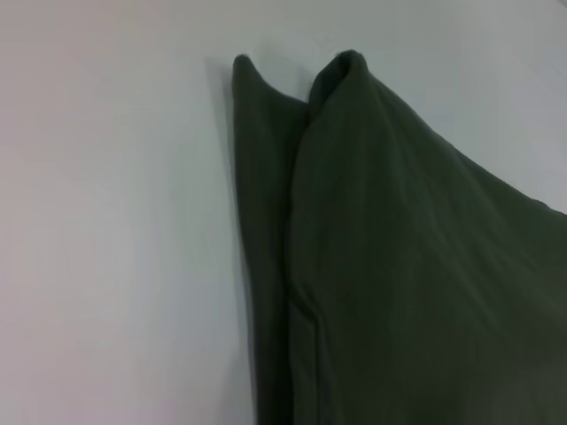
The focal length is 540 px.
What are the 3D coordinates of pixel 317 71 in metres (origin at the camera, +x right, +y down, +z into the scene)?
(0.028, -0.100, 0.373)

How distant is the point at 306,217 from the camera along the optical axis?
0.849 feet

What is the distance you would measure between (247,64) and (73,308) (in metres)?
0.18

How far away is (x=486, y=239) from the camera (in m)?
0.34

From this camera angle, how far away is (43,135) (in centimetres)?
21.6

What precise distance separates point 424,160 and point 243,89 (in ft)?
0.38

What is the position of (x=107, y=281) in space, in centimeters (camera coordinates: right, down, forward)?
(-6.2, 2.4, 19.9)

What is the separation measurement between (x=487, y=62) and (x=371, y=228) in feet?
1.39

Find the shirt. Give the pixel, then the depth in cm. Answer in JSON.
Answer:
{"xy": [399, 266], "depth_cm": 26.0}

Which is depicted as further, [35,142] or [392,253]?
[392,253]

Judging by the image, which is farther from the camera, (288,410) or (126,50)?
(126,50)

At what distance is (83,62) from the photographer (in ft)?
0.82

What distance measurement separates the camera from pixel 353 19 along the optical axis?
452 millimetres

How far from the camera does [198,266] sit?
226 mm

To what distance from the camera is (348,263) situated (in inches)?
9.90

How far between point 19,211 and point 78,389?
6.7 centimetres

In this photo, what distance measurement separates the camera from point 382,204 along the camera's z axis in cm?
27.5

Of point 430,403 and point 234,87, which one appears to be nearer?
point 430,403
